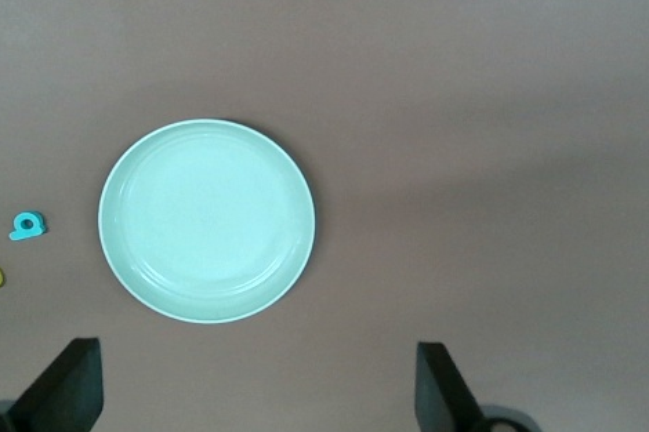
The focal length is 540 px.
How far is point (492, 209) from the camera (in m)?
0.530
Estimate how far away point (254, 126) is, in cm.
50.1
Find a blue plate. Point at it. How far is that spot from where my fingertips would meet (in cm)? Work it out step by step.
Where the fingertips would meet: at (263, 354), depth ~ 16.4 cm
Blue plate: at (207, 206), depth ~ 51.3 cm
Ahead = object depth - fingertip depth = 51.3 - 16.4 = 34.9 cm
Right of the fingertips ~ -7.6 cm
Down from the fingertips ~ -1.5 cm
Total distance = sqrt(ahead**2 + right**2 + down**2) = sqrt(34.9**2 + (-7.6)**2 + (-1.5)**2) = 35.7 cm
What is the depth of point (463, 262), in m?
0.541
